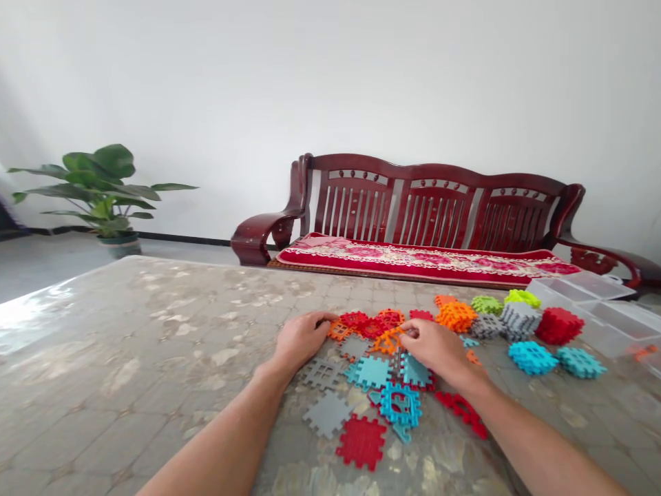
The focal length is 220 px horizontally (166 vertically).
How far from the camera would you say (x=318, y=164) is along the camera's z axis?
128.2 centimetres

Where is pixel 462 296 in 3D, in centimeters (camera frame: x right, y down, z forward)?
(35.1, 17.6, 52.7)

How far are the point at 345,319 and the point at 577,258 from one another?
4.815 ft

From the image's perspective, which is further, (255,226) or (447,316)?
(255,226)

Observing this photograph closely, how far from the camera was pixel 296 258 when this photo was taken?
98.8cm

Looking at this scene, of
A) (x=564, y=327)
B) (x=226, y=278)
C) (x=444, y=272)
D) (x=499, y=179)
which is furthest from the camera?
(x=499, y=179)

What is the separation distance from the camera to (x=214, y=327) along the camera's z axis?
1.526 ft

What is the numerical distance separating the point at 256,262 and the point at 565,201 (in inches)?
68.72

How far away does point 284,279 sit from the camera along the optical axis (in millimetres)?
629

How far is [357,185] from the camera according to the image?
129.2 cm

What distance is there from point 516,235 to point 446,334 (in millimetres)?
1363

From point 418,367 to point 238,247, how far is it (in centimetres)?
82.4

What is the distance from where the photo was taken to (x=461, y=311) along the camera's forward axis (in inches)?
15.79

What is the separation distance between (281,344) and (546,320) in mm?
513

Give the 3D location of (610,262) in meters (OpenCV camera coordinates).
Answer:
(1.379, 0.099, 0.809)

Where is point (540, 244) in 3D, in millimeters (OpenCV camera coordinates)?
(1347, -29, 1153)

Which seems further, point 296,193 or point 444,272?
point 296,193

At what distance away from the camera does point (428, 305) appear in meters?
0.502

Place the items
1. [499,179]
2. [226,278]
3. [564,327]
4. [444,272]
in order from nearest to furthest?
[564,327], [226,278], [444,272], [499,179]

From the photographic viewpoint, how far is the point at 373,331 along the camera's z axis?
1.374ft

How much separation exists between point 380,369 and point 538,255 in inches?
58.31

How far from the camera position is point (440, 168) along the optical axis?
1.156 m

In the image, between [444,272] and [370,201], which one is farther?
[370,201]
